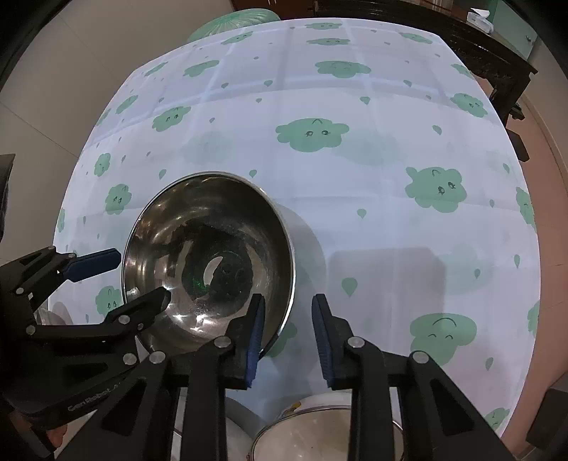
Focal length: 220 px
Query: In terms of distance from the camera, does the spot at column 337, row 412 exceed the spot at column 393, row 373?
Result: Yes
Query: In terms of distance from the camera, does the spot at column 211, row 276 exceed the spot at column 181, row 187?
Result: Yes
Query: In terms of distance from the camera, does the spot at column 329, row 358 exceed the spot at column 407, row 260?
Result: No
